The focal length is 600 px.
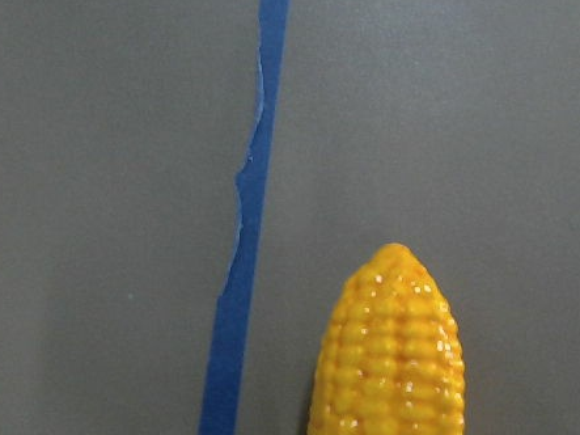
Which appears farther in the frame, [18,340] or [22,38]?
[22,38]

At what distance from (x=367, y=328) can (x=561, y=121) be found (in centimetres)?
10.5

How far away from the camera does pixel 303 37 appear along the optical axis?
206 millimetres

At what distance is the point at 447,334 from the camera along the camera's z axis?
0.153 metres

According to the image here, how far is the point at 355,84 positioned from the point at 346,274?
6.5 cm

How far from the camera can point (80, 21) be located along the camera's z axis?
0.208 meters

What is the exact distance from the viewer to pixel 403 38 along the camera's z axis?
0.675 feet

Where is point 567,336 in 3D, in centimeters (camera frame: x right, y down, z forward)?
(8.5, 3.7, 18.2)

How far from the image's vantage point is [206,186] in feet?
0.637

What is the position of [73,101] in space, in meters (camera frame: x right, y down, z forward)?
(-0.070, -0.038, 0.202)

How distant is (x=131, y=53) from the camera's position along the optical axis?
20.5 centimetres

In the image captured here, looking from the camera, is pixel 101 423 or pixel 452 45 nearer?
pixel 101 423

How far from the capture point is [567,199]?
192mm

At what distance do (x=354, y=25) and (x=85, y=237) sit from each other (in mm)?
113

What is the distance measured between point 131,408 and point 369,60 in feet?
0.434

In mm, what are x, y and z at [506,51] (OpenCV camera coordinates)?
(76, -58, 204)

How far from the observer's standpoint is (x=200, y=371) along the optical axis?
0.181 m

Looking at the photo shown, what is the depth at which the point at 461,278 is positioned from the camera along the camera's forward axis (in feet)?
0.612

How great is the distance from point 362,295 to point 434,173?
0.190ft

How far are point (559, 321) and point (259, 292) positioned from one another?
0.093m
